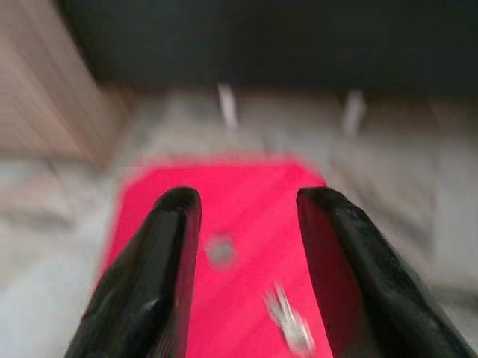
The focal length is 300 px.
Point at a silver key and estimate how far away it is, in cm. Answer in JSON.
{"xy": [294, 327], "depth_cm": 27.7}
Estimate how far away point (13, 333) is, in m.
0.709
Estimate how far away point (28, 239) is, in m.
0.843
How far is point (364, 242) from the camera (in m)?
0.064
